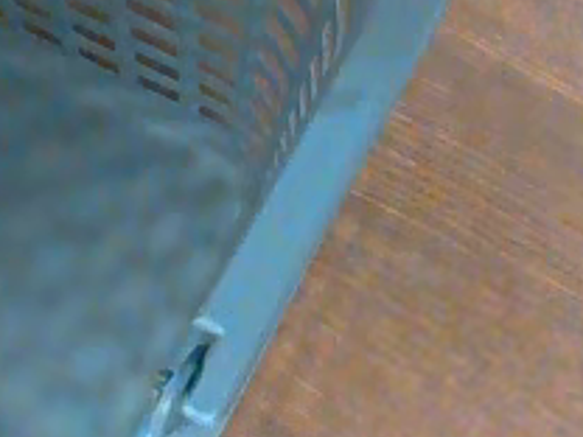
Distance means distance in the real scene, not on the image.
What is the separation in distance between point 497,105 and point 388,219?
92 mm

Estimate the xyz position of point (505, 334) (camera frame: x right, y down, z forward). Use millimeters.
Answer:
(111, 61, 492)

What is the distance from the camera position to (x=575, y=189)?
0.514 m

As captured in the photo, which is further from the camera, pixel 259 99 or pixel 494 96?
pixel 494 96

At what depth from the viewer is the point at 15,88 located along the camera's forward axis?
19.19 inches

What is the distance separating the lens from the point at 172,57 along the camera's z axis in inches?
16.96

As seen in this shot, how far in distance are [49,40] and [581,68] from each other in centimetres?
29.8

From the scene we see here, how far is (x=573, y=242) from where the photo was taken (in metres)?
0.506

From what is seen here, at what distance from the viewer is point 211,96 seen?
0.454 m

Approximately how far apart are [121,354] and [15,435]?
0.067 meters

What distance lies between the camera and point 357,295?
0.495 metres

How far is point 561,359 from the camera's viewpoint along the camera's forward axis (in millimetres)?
489

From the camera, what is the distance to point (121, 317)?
0.459 m

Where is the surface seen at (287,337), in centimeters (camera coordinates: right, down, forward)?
(-0.4, 6.3, 48.7)

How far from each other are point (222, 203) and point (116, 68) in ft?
0.302

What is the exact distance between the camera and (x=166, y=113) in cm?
48.3

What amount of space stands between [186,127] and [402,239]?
132 mm

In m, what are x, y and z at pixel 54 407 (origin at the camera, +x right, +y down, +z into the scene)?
(-0.119, 0.095, 0.447)

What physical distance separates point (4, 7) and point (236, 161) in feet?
0.486
